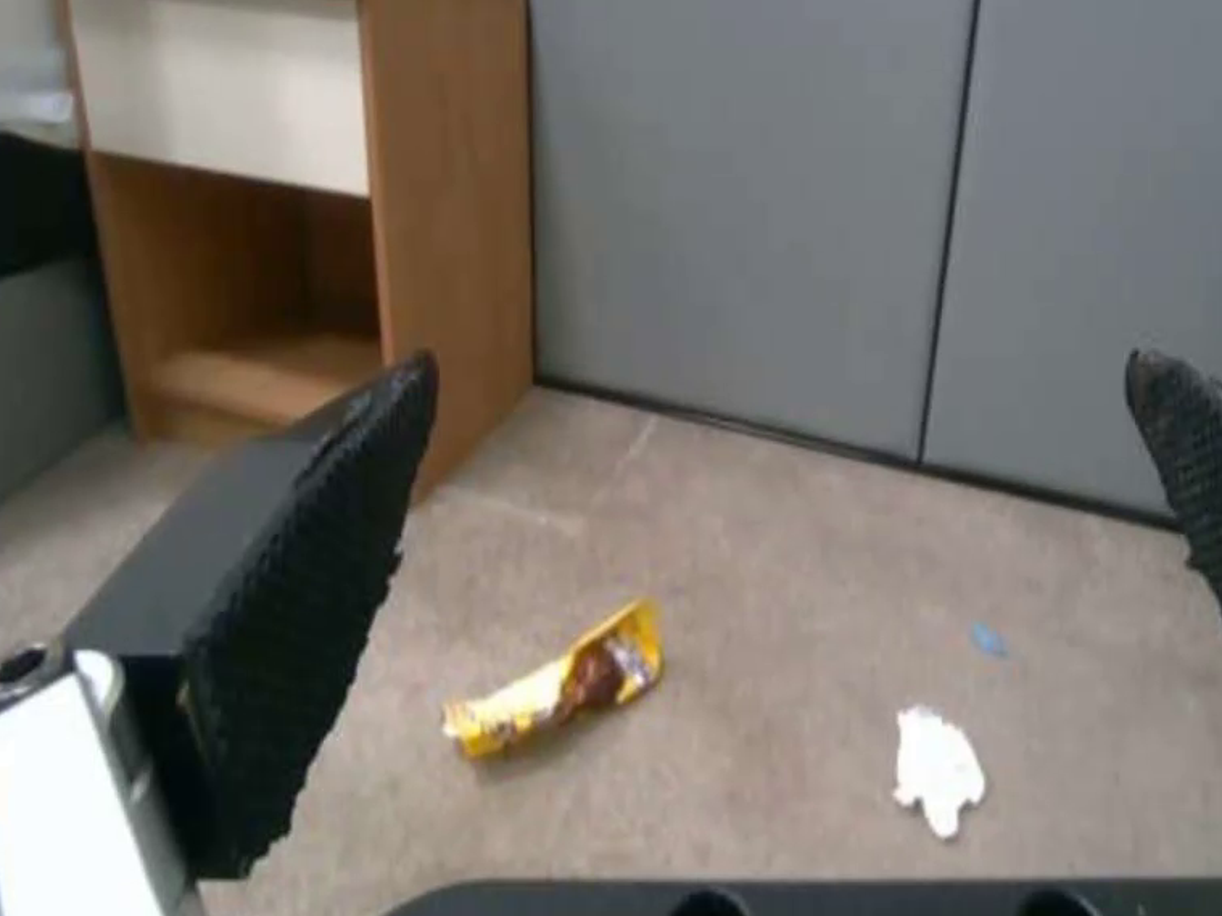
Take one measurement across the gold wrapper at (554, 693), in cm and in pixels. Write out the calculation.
Physical size ≈ 18.2 cm
Edge pixels: (458, 745), (657, 638)
Apparent size = √((657 − 458)² + (745 − 638)²) = 226 px
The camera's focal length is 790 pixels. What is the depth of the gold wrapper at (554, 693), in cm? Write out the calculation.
Distance = focal length × physical size ÷ apparent size = 790 × 18.2 ÷ 226 = 63.6 cm
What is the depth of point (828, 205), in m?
0.979
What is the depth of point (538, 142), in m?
1.085
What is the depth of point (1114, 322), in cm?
90.7
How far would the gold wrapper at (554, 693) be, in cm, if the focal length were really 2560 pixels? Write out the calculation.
Distance = focal length × physical size ÷ apparent size = 2560 × 18.2 ÷ 226 = 206.2 cm
